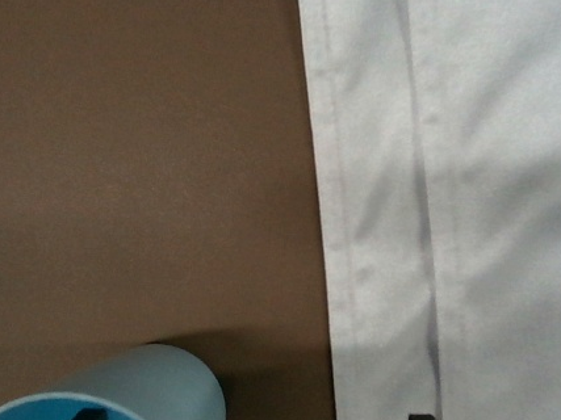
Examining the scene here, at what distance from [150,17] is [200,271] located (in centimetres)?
10.4

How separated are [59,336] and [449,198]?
0.569ft

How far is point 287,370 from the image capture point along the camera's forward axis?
210mm

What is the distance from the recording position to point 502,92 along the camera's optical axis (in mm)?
199

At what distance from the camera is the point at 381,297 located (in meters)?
0.205

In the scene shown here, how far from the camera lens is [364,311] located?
206 mm

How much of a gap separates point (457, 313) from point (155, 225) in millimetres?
129

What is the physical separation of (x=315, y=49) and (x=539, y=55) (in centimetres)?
8.6

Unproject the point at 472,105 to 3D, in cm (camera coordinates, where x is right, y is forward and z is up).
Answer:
(7.5, 20.0, 4.1)

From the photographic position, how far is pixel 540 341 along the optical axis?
0.200 m

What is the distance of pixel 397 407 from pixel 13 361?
0.545 ft

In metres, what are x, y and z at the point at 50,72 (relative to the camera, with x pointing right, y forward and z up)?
(-0.094, 0.214, 0.056)

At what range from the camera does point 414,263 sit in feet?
0.668

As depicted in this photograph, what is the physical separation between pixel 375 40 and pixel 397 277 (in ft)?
0.309

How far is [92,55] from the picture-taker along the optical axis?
0.212 m

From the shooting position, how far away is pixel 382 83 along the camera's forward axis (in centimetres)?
20.3

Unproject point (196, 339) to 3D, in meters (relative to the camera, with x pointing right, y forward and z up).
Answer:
(-0.035, 0.212, -0.055)

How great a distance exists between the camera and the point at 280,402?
0.210m
